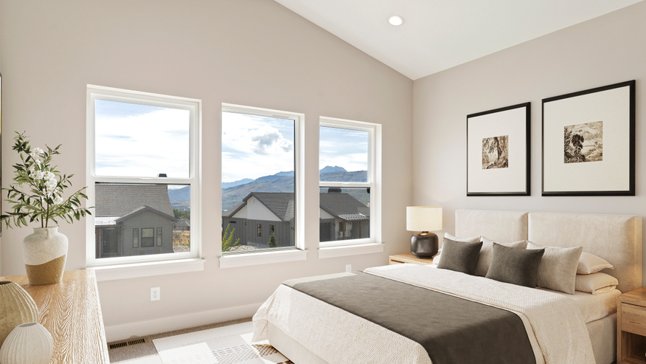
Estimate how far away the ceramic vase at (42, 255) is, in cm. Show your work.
Edges: (45, 227), (45, 284)
Actual size ≈ 29.7 cm
Size in the image = 284 - 227 = 57 px
Focal length ≈ 400 px
Distance = focal length · actual size / size in the image = 400 · 29.7 / 57 = 208.4 cm
